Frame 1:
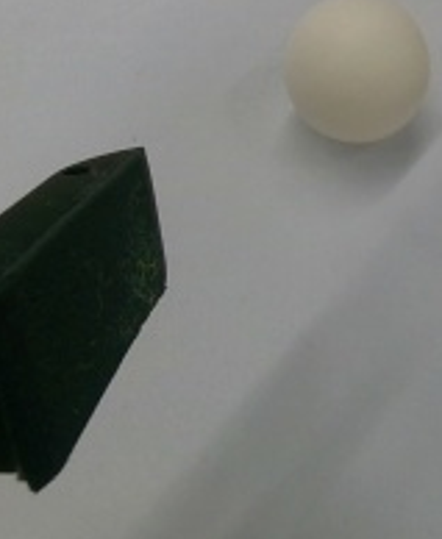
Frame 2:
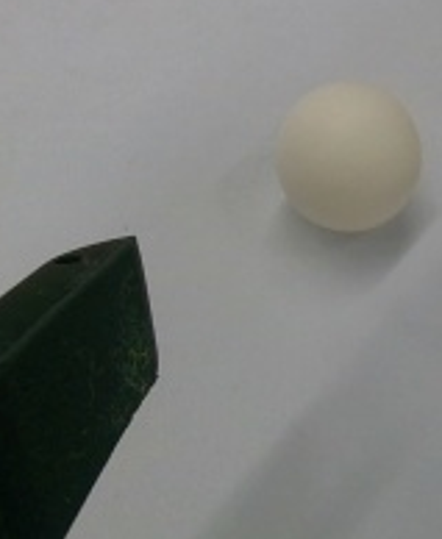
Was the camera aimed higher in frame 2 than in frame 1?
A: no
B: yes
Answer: B: yes
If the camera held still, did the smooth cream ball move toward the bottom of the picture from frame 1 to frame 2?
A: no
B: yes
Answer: B: yes
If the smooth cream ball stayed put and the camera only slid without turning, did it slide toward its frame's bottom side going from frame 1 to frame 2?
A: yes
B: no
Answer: B: no
